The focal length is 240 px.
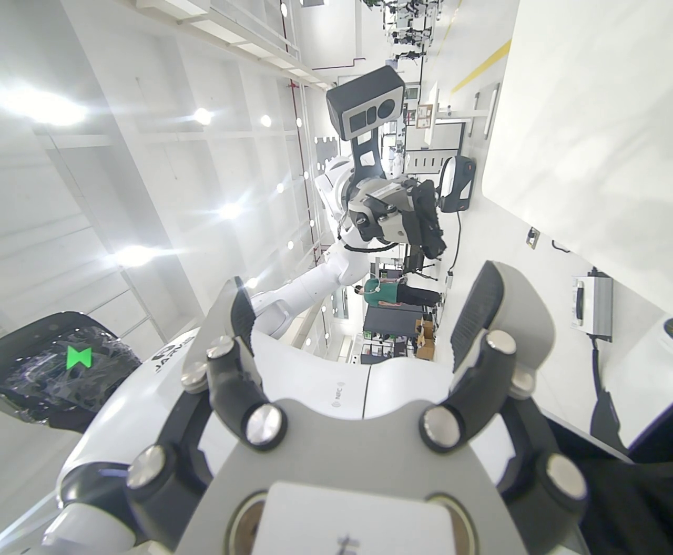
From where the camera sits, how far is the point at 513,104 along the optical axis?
0.489m

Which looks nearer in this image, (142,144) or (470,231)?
(470,231)

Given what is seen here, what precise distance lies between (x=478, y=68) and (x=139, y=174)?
491.8cm

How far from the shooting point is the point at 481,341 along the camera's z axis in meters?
0.075

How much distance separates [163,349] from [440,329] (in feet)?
14.133

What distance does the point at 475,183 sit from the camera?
2.832m

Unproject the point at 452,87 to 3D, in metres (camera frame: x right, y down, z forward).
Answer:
(1.617, -2.895, 3.945)

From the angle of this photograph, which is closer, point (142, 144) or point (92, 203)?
point (92, 203)

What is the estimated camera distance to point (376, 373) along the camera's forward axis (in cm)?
37.4

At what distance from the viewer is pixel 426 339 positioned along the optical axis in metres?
4.604

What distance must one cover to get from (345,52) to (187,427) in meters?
9.009

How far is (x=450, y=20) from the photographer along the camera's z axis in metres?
4.264

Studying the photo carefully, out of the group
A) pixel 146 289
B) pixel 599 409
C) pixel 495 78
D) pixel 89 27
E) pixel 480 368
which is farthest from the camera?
pixel 146 289

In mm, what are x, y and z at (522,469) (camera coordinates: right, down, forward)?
(43, 55, 61)

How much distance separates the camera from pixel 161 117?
12.371 feet

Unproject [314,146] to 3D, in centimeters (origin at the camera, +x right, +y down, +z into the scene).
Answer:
(-142.0, -373.0, 774.7)

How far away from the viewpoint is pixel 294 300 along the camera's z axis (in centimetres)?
62.6

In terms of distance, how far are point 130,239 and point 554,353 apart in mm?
5283

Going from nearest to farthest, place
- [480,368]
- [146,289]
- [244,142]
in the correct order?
[480,368]
[146,289]
[244,142]

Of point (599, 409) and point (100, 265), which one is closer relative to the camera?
point (599, 409)

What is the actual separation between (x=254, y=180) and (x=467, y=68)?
4.644m

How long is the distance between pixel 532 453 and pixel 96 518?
481mm

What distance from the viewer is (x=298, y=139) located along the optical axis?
23.518 ft
